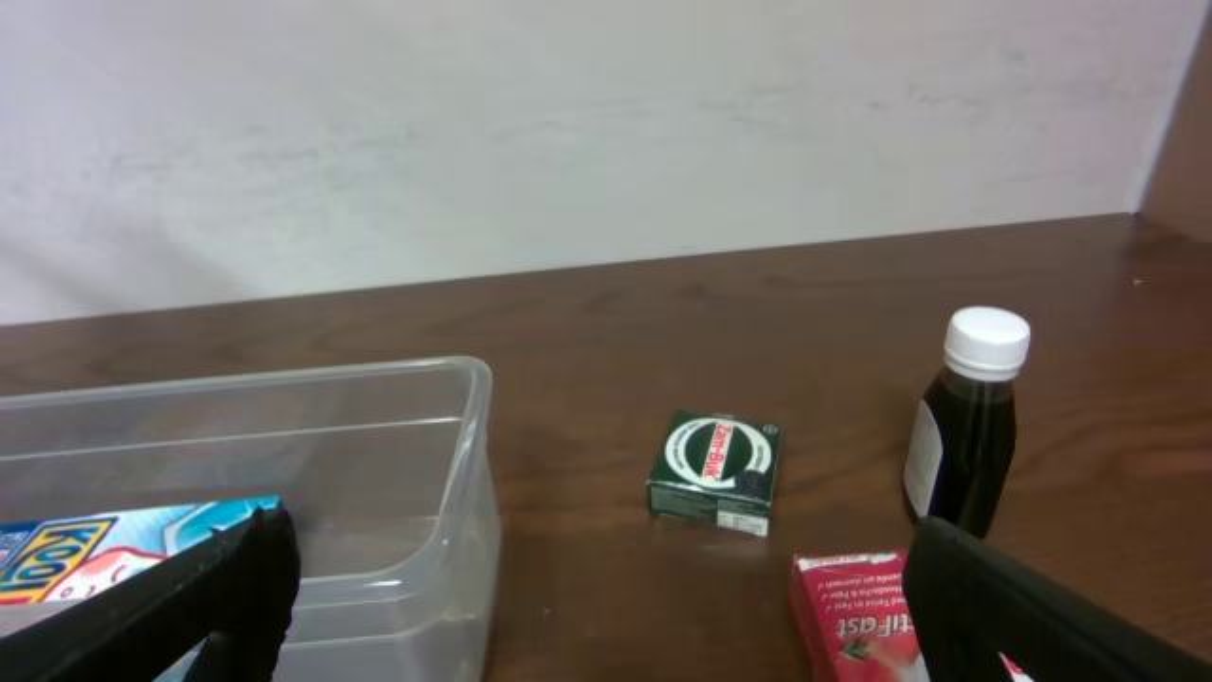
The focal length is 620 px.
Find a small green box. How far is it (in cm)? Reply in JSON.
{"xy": [716, 461], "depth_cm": 32.2}
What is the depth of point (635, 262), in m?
0.609
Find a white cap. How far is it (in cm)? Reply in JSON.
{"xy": [987, 341], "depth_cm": 24.7}
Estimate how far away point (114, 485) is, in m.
0.318
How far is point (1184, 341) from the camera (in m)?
0.414
